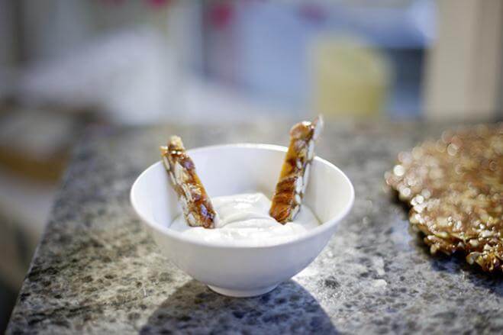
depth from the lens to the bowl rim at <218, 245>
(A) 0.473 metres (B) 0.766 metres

(A)

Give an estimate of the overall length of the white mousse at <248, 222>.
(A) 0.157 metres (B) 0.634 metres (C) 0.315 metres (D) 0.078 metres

(D)

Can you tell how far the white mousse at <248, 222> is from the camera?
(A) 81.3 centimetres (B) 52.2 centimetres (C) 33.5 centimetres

(B)

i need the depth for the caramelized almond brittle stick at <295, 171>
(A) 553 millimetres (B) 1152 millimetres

(A)

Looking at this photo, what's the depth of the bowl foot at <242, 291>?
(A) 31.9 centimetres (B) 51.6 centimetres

(B)

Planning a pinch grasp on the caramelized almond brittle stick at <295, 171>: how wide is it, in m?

0.015 metres

